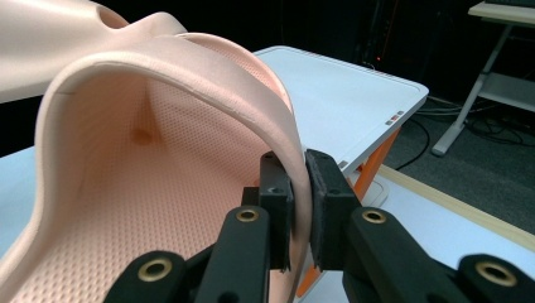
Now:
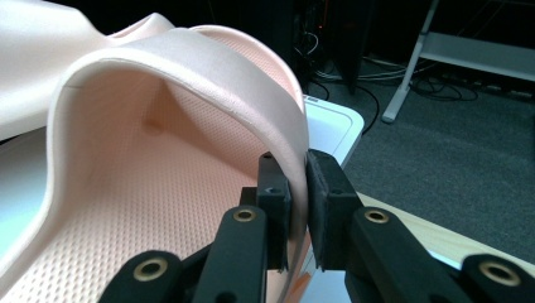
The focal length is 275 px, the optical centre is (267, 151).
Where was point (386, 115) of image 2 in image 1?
[436, 148]
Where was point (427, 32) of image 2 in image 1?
[488, 71]
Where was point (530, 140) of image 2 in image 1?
out of view
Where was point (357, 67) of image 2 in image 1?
hidden
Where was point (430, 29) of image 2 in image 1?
[493, 70]
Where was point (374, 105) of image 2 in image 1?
[424, 138]
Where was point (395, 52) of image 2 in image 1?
[452, 91]
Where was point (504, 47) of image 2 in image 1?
out of view
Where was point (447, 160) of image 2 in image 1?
[499, 201]
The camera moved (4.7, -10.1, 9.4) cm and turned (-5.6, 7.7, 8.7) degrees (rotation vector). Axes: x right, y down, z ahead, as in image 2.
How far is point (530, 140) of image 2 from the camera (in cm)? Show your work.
Same point in image 1: out of view, so can't triangulate
Depth: about 145.5 cm
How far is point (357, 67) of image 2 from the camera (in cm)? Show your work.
Same point in image 1: hidden, so can't triangulate
Depth: about 146.8 cm
